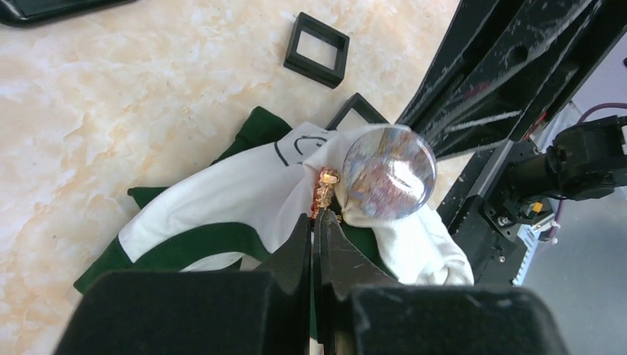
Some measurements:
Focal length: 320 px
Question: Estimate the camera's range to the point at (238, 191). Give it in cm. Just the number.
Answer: 24.7

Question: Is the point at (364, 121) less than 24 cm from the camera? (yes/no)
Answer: no

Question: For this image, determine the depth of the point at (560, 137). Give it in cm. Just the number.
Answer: 40.7

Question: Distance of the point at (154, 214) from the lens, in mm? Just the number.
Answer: 228

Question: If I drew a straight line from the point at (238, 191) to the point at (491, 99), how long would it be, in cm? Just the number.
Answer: 18.1

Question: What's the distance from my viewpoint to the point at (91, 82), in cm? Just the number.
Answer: 27.5

